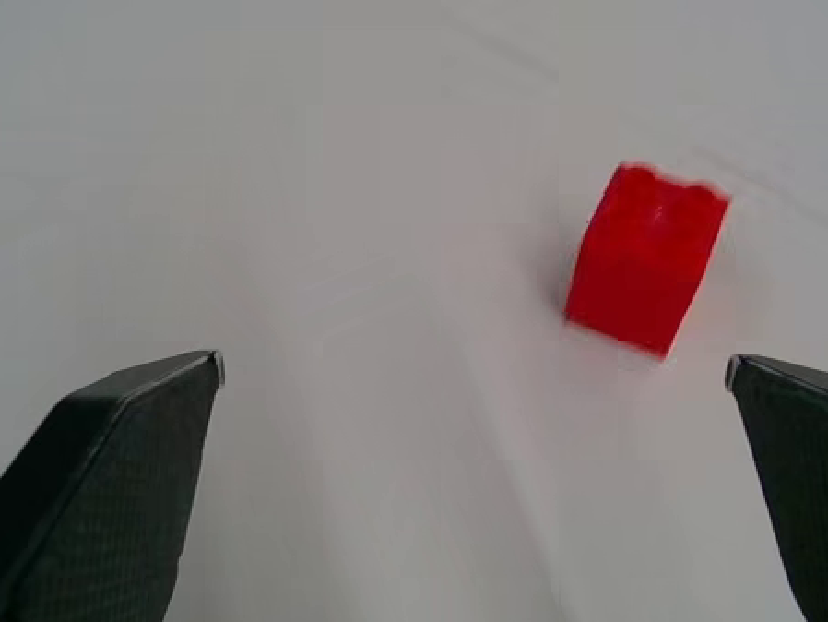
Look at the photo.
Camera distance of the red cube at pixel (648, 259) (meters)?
0.187 m
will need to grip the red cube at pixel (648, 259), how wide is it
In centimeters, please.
3.1 cm
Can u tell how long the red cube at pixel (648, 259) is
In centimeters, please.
4.6 cm
